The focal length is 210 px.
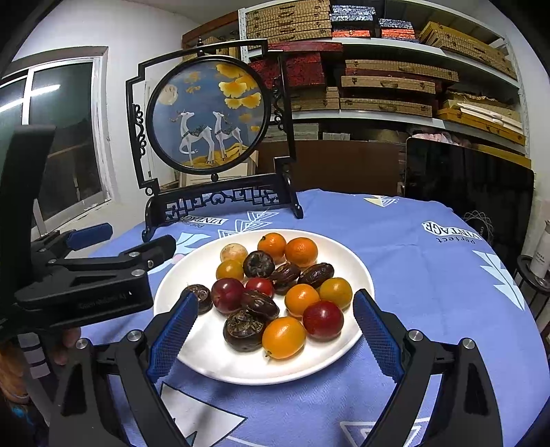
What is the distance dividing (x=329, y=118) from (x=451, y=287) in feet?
3.555

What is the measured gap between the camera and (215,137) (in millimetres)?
442

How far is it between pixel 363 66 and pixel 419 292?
1227 mm

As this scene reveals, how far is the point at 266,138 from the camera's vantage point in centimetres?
120.9

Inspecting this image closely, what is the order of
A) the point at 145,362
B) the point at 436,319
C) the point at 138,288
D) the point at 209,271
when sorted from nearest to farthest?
the point at 145,362 < the point at 138,288 < the point at 436,319 < the point at 209,271

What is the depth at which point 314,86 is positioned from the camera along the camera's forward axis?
915mm

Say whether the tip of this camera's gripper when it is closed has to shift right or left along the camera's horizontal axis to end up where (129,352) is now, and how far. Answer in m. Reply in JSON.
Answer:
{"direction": "left", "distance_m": 0.058}

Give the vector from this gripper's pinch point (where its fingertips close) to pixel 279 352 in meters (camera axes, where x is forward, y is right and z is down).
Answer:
(0.028, 0.002, 0.062)

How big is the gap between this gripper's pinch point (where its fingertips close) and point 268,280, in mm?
120

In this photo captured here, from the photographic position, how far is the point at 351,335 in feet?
0.528

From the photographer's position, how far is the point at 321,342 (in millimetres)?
178

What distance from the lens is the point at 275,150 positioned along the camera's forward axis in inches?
46.79

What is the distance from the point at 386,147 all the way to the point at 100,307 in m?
1.191

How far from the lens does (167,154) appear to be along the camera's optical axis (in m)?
0.435

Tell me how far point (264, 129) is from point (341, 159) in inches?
29.06

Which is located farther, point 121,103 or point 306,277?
point 121,103

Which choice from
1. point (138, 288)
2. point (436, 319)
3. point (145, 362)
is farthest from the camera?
point (436, 319)

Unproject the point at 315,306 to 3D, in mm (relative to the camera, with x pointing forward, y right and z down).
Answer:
(183, 36, 66)

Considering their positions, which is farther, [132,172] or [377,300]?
[132,172]

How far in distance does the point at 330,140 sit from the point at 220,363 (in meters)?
1.141

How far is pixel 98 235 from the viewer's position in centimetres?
15.9

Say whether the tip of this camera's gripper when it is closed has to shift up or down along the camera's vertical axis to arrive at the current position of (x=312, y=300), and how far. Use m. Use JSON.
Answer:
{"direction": "down", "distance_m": 0.029}

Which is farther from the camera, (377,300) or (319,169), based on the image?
(319,169)

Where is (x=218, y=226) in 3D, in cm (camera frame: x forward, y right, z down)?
(46.8, -13.1, -1.8)

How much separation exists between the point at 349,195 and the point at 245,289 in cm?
47.8

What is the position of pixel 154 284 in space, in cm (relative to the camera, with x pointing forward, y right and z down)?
(28.6, -19.1, 7.9)

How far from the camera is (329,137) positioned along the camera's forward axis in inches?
42.69
